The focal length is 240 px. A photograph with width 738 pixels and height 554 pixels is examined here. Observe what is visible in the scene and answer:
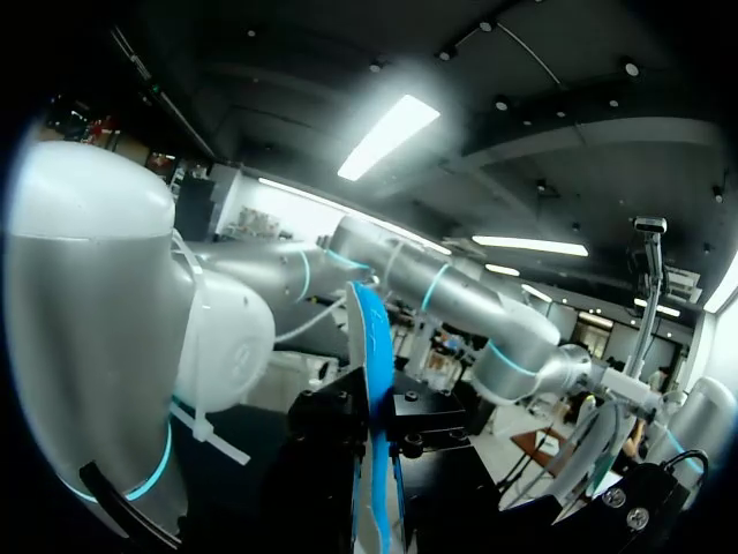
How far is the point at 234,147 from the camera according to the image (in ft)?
13.272

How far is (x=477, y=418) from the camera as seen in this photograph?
6.551 feet

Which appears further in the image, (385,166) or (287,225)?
(287,225)

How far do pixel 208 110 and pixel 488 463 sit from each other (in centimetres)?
604.4

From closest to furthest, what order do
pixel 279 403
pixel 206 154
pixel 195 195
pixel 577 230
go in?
1. pixel 195 195
2. pixel 279 403
3. pixel 577 230
4. pixel 206 154

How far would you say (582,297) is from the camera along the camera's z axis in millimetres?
3975

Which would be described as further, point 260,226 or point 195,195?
point 260,226

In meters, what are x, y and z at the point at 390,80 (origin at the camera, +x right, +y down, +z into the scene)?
(0.143, -2.046, 1.819)

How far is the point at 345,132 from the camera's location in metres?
3.056

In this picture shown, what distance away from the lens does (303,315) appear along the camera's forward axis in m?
1.959

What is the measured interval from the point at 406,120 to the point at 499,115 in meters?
1.069

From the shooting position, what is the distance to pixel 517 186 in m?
2.831

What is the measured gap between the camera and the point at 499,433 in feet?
7.184

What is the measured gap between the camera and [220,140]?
353.7cm

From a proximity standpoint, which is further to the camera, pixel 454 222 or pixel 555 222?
pixel 454 222

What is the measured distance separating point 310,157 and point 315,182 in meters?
0.578

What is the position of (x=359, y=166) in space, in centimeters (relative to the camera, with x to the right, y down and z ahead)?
(-20.4, -140.5, 269.7)

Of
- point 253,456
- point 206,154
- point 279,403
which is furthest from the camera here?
point 206,154

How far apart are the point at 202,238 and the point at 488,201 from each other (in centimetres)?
386.2

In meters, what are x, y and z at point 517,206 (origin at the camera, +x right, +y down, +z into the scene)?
(2.069, -1.138, 3.024)

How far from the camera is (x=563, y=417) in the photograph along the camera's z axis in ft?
8.800

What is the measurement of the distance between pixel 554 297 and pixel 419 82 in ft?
17.132

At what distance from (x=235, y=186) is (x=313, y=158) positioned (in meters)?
1.845
